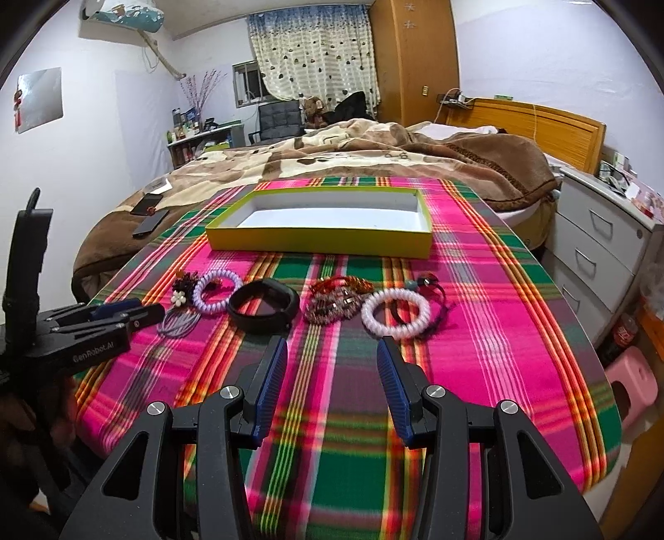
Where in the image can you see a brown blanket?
(373,153)

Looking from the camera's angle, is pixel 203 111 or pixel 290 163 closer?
pixel 290 163

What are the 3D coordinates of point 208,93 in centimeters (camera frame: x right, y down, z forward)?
(-133.2, -203.3, 201.6)

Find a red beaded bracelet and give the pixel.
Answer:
[332, 284]

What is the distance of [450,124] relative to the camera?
1681 mm

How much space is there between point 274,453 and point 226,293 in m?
0.169

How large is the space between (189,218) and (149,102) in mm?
2310

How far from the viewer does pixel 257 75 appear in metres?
2.029

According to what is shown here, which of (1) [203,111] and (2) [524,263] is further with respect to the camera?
(1) [203,111]

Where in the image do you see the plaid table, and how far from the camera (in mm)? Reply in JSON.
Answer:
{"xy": [518, 332], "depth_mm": 172}

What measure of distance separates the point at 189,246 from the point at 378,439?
1.155 feet

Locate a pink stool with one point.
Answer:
(633, 386)

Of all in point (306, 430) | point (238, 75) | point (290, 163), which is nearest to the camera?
point (306, 430)

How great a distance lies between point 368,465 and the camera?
0.367 feet

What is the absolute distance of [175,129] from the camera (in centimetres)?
197.9

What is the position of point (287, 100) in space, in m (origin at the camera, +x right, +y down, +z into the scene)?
(-0.446, -1.847, 2.161)

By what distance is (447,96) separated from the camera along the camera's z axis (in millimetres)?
1489

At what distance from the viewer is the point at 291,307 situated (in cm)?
19.9

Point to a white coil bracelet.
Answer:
[396, 313]

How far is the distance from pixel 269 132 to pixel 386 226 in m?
2.507

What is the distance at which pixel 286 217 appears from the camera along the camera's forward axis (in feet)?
1.241

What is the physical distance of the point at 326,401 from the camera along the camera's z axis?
148mm
